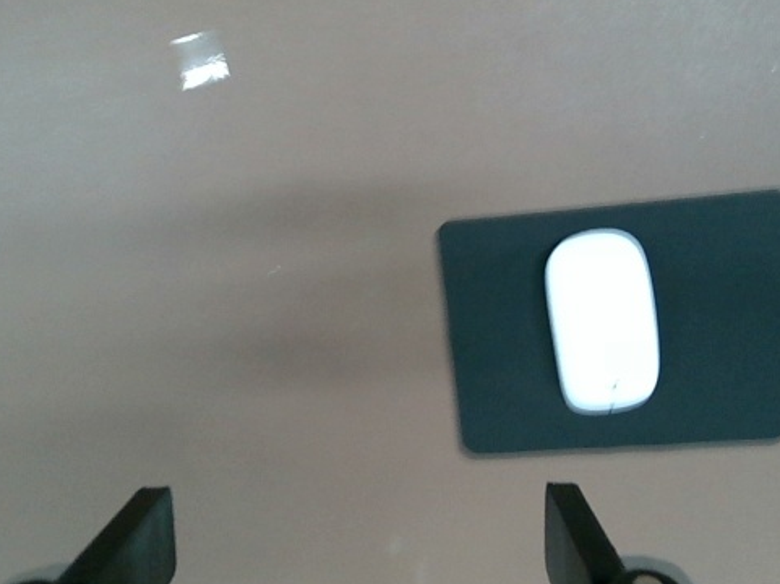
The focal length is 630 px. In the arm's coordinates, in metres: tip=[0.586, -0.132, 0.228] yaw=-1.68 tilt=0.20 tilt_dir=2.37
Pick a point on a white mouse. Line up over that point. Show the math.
White mouse: at (597, 271)
Spot straight below the gripper: (432, 265)
Offset right in the picture ≈ 0.098 m
Offset up in the picture ≈ 0.000 m
Picture right, in the arm's axes = (cos(yaw), sin(yaw)) = (cos(-1.68), sin(-1.68)) = (-0.109, -0.994)
Picture up, in the arm's axes = (-sin(yaw), cos(yaw)) = (0.994, -0.109)
Move = offset right × picture right + offset up × picture up = 0.098 × (-0.109, -0.994) + 0.000 × (0.994, -0.109) = (-0.011, -0.097) m
New position = tip + move = (0.586, -0.132) + (-0.011, -0.097) = (0.575, -0.229) m
Length of the move = √((-0.011)² + (-0.097)²) = 0.098 m
Lined up already (within 0.02 m)? 0.098 ≥ 0.02, so no
